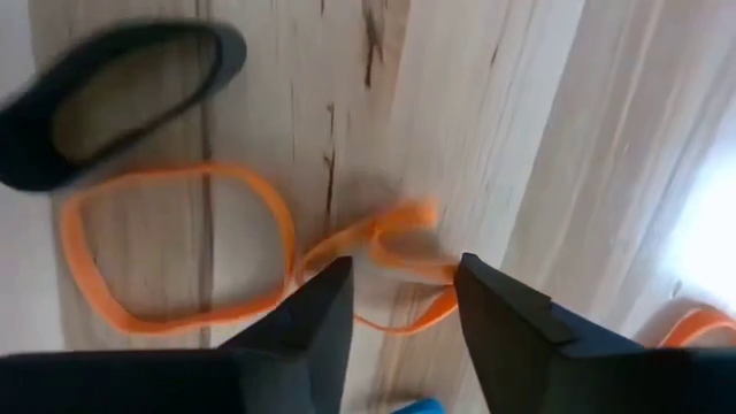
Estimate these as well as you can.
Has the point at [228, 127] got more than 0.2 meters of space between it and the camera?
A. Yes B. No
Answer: B. No
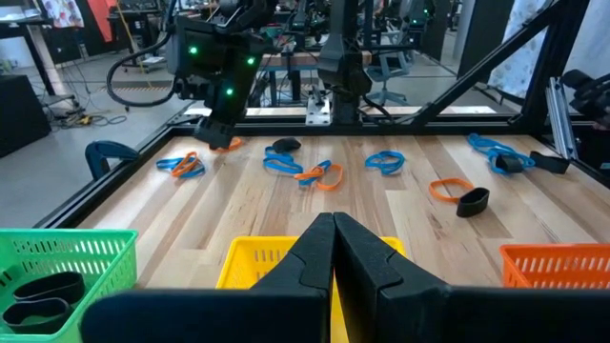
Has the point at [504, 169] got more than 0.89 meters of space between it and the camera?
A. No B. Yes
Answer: A. No
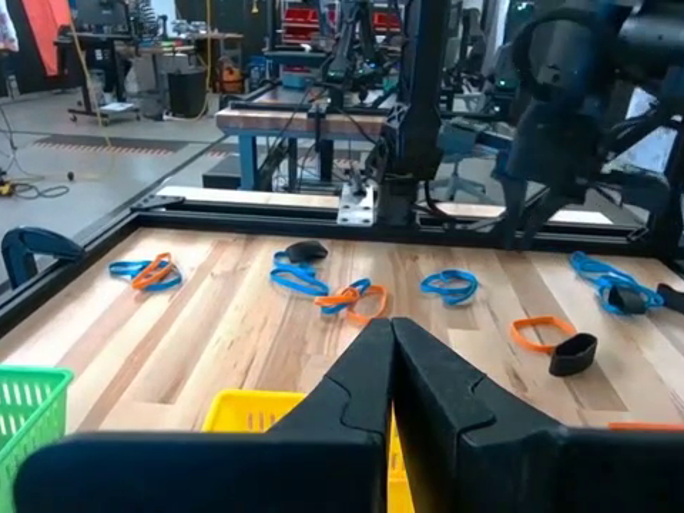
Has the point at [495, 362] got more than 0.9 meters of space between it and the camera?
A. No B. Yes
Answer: A. No
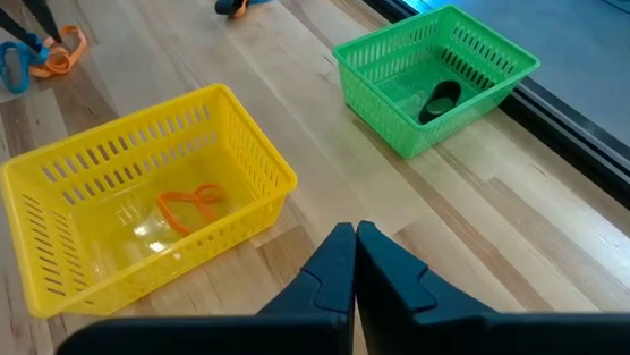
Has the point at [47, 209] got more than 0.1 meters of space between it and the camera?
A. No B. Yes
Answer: B. Yes
